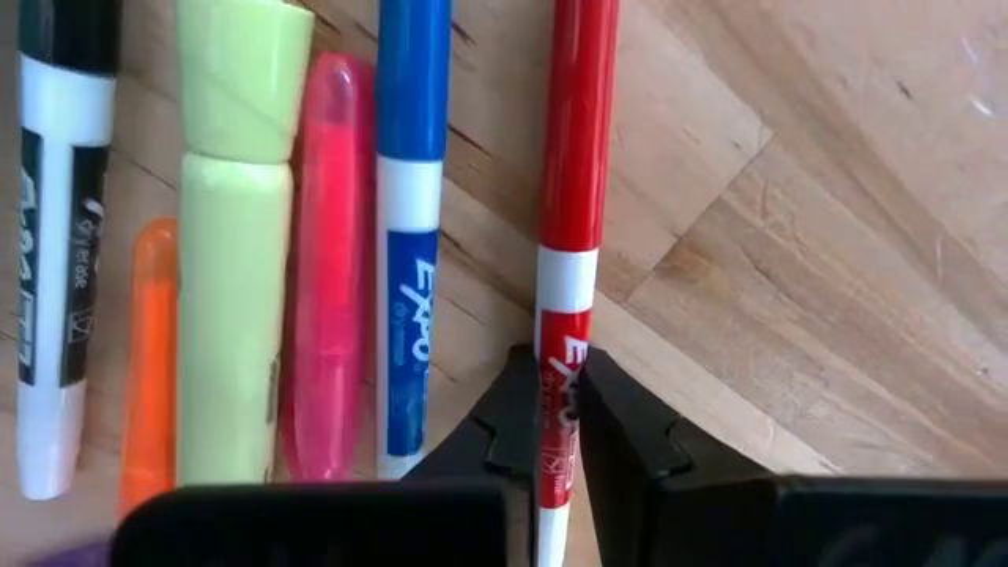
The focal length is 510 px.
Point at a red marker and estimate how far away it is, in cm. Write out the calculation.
Pixel: (574, 188)
Opposite edges: (537, 280), (594, 284)
Apparent size = √((594 − 537)² + (284 − 280)²) = 57 px
Actual size ≈ 1.1 cm
Distance from the camera = focal length × actual size ÷ apparent size = 510 × 1.1 ÷ 57 = 9.8 cm
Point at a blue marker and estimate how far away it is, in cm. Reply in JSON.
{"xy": [411, 205], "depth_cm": 8.7}
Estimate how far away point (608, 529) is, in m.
0.078
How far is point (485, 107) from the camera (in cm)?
9.1
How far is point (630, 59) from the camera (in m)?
0.089
